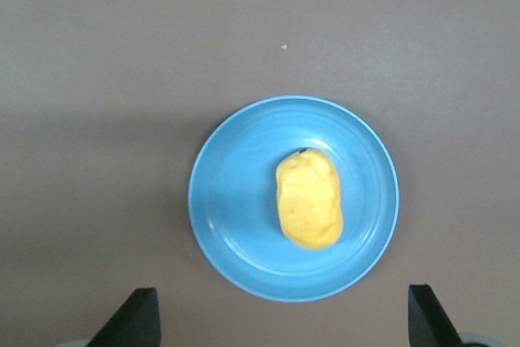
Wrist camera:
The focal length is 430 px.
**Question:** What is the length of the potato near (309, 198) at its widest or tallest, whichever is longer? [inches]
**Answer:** 3.5

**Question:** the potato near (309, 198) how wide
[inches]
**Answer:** 2.2

